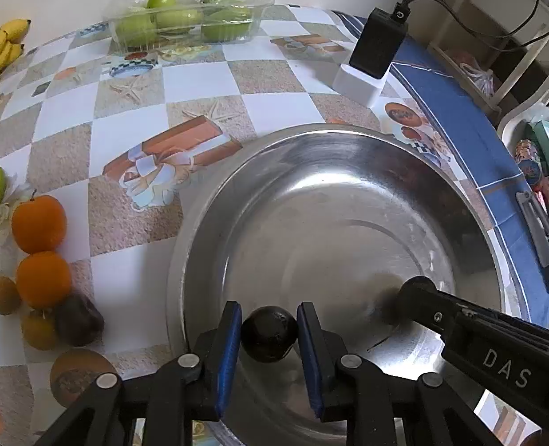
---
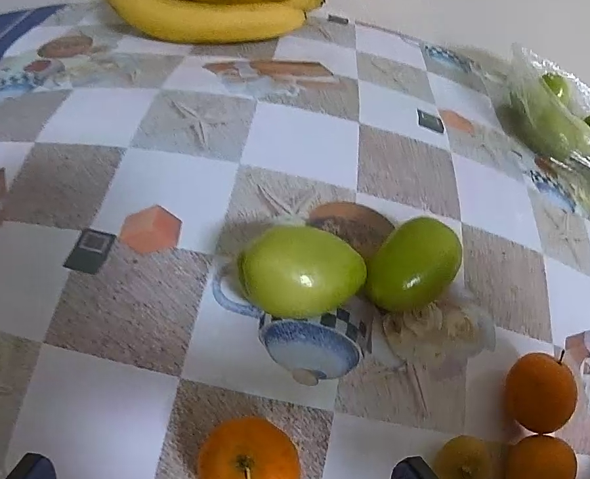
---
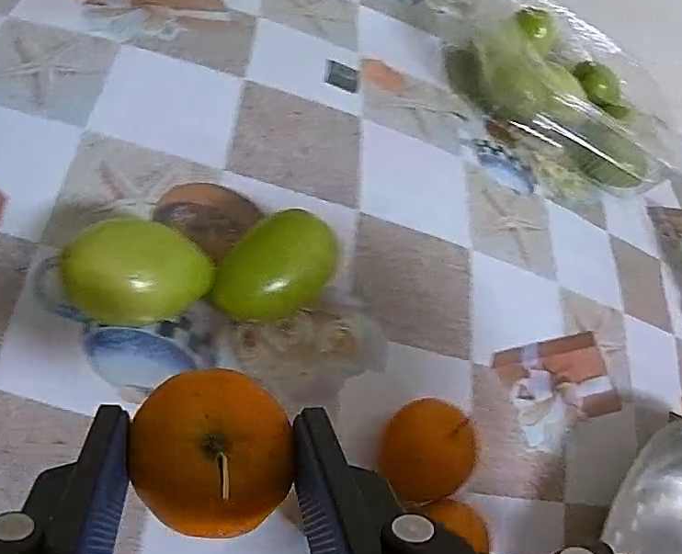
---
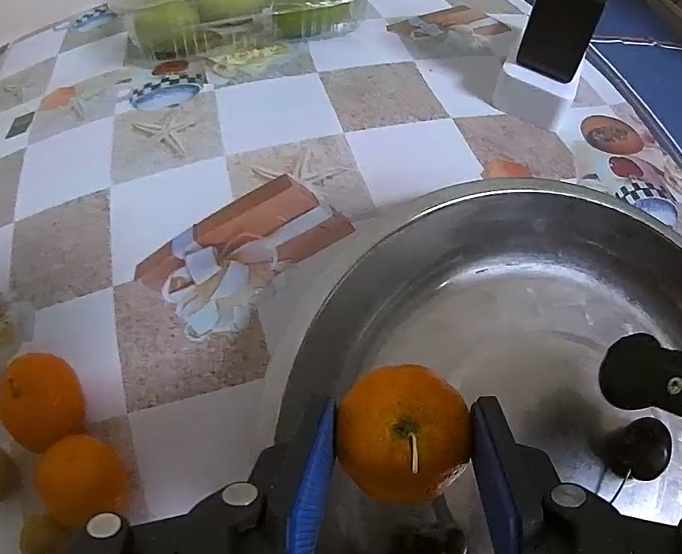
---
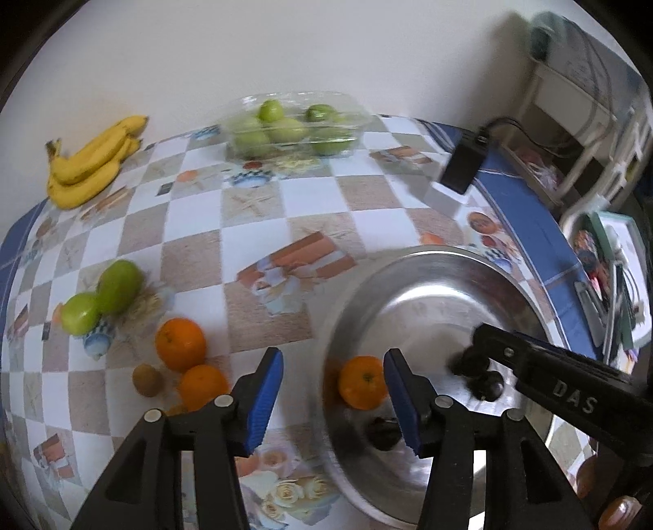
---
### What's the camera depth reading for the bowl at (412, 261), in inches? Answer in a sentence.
The range from the camera to the bowl at (412, 261) is 7.7 inches.

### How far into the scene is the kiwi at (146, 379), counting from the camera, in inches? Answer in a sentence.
The kiwi at (146, 379) has a depth from the camera of 5.3 inches.

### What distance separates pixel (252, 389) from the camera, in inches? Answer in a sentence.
The camera sees pixel (252, 389) at a depth of 3.3 inches.

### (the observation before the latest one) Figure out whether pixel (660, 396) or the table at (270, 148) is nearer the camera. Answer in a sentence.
Of the table at (270, 148) and pixel (660, 396), the shallower in depth is pixel (660, 396).

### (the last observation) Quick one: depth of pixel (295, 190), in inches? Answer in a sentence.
The range from the camera to pixel (295, 190) is 10.1 inches.

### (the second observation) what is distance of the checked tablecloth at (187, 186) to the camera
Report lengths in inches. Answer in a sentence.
The camera depth at the checked tablecloth at (187, 186) is 8.1 inches.

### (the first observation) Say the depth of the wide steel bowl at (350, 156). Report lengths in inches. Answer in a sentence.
From the lens, the wide steel bowl at (350, 156) is about 7.4 inches away.

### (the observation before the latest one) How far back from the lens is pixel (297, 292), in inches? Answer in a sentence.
Pixel (297, 292) sits 7.8 inches from the camera.

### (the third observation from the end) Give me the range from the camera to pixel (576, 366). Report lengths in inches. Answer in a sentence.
The distance between the lens and pixel (576, 366) is 11.5 inches.

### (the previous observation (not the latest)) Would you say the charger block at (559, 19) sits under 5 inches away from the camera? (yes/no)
No

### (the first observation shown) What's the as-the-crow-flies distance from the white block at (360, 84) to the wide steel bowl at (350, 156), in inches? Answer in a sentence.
A straight line from the white block at (360, 84) to the wide steel bowl at (350, 156) would be 4.1 inches long.

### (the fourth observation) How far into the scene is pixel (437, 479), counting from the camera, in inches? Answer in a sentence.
The z-distance from the camera to pixel (437, 479) is 4.1 inches.

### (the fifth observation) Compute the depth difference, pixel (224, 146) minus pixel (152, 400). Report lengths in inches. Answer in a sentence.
Seen from the camera, pixel (224, 146) lies further off than pixel (152, 400) by about 5.8 inches.

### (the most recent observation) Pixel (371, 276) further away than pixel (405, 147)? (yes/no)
No

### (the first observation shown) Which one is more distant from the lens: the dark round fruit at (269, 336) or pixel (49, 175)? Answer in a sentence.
Between the dark round fruit at (269, 336) and pixel (49, 175), the one lying at greater depth is pixel (49, 175).

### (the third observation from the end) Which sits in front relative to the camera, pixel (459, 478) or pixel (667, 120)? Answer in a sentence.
Between pixel (459, 478) and pixel (667, 120), the one closer to the camera is pixel (459, 478).

